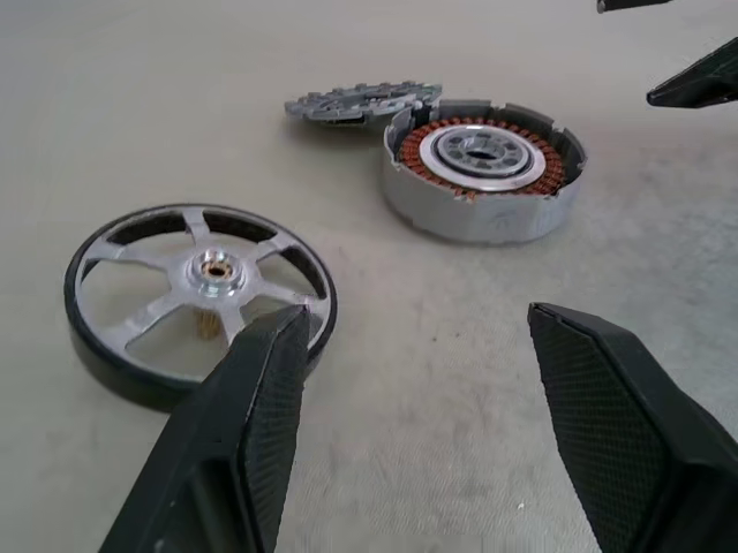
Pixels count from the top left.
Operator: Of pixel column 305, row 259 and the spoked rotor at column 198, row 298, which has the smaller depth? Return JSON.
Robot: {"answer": "spoked rotor at column 198, row 298"}
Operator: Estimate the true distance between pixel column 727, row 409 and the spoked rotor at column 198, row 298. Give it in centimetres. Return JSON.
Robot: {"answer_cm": 17.5}
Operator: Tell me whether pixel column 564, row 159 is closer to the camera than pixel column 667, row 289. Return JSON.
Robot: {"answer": false}
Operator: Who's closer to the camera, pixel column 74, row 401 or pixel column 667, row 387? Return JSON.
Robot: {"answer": "pixel column 667, row 387"}
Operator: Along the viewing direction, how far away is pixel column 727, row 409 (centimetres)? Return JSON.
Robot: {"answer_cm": 14.9}
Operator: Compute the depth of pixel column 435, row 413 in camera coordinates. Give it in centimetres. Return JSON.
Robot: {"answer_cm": 14.4}
